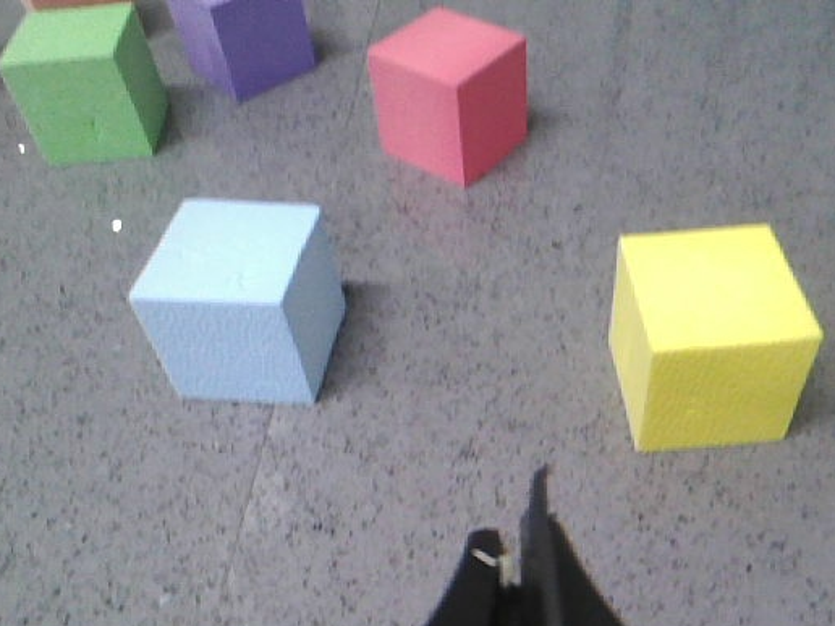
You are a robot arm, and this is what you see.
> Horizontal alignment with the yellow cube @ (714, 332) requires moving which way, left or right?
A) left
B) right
B) right
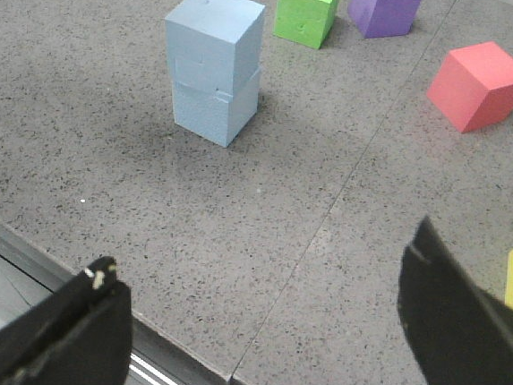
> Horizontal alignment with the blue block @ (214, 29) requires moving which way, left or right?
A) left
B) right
A) left
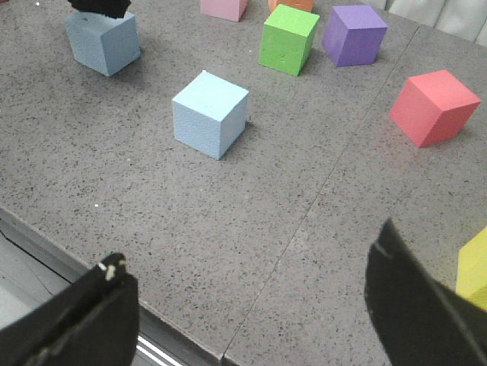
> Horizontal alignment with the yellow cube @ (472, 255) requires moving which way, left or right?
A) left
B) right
B) right
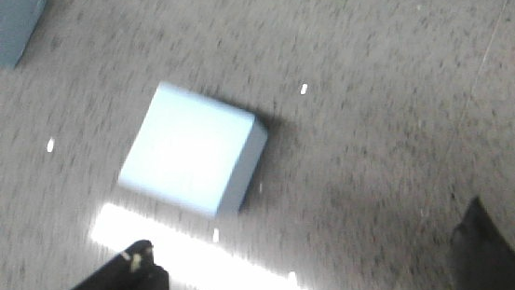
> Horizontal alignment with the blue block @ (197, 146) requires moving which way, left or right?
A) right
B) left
B) left
